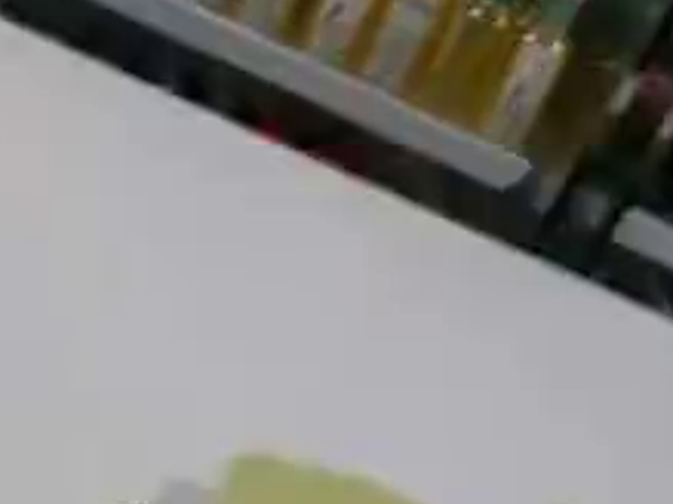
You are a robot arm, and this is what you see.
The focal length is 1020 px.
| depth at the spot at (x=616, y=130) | 103.0 centimeters. |
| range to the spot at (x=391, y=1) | 108.7 centimeters. |
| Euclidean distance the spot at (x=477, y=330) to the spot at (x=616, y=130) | 59.4 centimeters. |
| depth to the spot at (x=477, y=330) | 49.8 centimeters. |
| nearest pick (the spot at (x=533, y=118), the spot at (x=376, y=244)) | The spot at (x=376, y=244). |
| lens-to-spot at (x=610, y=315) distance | 61.1 centimeters. |
